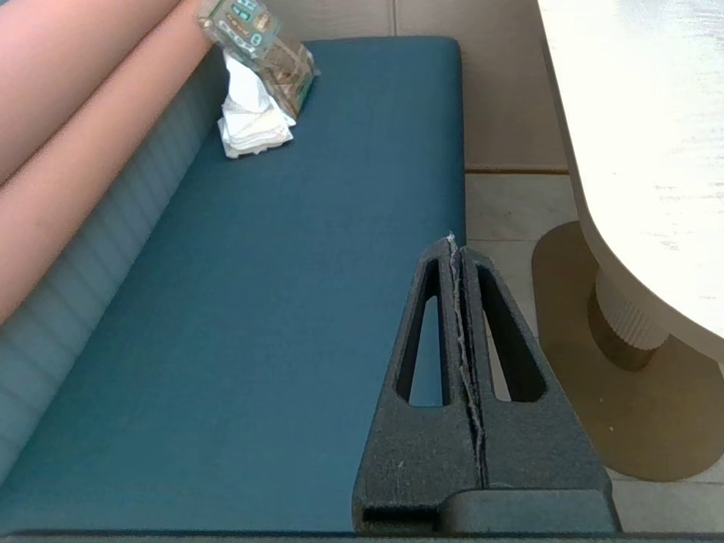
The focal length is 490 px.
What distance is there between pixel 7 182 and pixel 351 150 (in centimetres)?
54.4

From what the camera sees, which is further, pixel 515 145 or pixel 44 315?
pixel 515 145

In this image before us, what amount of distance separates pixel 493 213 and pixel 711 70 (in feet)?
3.263

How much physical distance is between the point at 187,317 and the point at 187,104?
18.56 inches

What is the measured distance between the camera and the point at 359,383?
618 mm

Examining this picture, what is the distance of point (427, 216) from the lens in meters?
0.808

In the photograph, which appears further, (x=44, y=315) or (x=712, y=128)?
(x=44, y=315)

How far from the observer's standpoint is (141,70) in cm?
80.0

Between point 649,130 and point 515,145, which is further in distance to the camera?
point 515,145

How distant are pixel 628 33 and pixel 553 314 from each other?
0.756 metres

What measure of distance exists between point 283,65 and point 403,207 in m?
0.439

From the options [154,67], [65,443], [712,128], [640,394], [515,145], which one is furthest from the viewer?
[515,145]

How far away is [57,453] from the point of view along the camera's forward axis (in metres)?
0.632

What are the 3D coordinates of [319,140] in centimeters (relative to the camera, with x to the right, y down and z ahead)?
(-8.2, -26.1, 99.8)

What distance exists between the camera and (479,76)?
1386 mm

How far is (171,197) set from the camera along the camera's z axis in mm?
939

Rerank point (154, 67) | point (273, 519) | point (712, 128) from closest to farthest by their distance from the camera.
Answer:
point (712, 128), point (273, 519), point (154, 67)

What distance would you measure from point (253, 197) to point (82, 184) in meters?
0.276

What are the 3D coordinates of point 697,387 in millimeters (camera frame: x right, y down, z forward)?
(732, 253, 1000)

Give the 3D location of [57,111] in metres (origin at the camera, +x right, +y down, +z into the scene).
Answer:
(-0.386, -0.204, 0.665)

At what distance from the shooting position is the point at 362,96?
1100 millimetres

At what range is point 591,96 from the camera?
0.456 meters

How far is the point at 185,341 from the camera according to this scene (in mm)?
708
